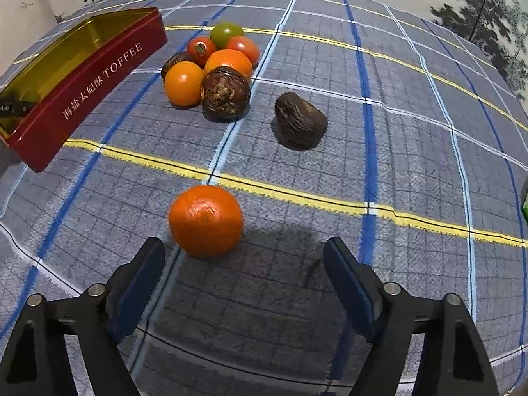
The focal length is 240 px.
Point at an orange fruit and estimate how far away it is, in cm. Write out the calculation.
Pixel: (205, 219)
Edges: (193, 186), (219, 255)
Size in pixels = √((219 − 193)² + (255 − 186)²) = 74 px
True size ≈ 3.7 cm
Distance from the camera = focal length × true size ÷ size in pixels = 240 × 3.7 ÷ 74 = 12.0 cm
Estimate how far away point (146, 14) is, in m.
0.237
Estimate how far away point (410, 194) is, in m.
0.141
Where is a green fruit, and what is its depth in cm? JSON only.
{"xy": [223, 31], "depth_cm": 21.3}
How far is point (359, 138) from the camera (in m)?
0.169
